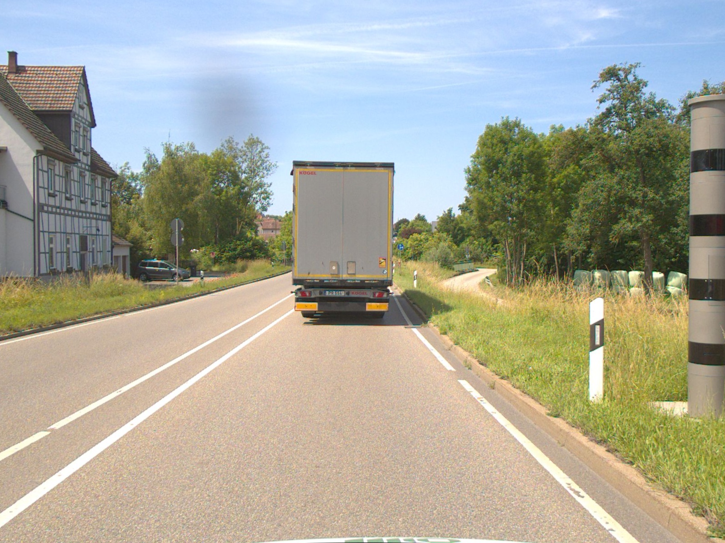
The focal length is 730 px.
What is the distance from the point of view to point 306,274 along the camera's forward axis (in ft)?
58.7

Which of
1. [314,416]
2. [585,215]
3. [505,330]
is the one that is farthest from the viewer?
[585,215]

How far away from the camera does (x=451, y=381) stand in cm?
979

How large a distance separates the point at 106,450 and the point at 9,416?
6.40ft

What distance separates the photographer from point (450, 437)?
655 cm

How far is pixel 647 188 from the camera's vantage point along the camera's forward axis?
4484cm

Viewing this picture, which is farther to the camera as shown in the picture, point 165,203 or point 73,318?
point 165,203

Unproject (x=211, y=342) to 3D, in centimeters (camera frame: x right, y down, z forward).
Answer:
(-290, 131, 1407)

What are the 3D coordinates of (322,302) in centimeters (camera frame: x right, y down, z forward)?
(-101, 74, 1864)

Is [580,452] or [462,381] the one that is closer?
[580,452]

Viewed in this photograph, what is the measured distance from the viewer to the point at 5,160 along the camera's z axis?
40989mm

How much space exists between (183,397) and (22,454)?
100 inches

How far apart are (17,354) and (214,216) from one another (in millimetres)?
67209

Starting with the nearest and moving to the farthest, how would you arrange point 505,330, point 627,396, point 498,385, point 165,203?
point 627,396, point 498,385, point 505,330, point 165,203

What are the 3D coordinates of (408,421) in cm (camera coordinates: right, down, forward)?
(47, 143, 731)

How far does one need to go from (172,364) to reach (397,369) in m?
3.40

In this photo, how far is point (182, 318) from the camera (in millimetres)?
20278

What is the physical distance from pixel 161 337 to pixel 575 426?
34.5 ft

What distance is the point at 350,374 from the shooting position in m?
10.4

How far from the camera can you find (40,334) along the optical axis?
15.5 metres

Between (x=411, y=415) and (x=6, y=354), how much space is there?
26.4 ft

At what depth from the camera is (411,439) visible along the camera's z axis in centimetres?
646

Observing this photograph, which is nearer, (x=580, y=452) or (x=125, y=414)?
(x=580, y=452)
